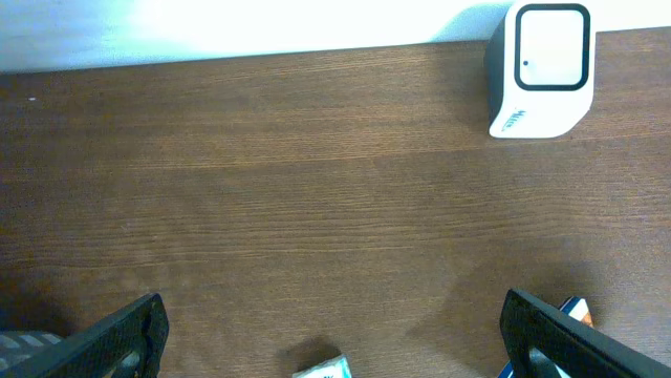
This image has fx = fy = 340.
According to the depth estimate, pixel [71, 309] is 0.350 m from the camera.
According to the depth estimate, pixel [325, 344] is 0.335 m from the camera.
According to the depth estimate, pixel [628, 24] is 0.428 m from the camera.
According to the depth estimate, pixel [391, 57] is 0.429 m from the camera.
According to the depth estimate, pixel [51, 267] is 0.363 m from the camera.
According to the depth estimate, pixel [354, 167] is 0.389 m from the camera.
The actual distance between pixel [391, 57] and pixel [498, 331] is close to 0.334 m.
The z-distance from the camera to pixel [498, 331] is 0.335 m.
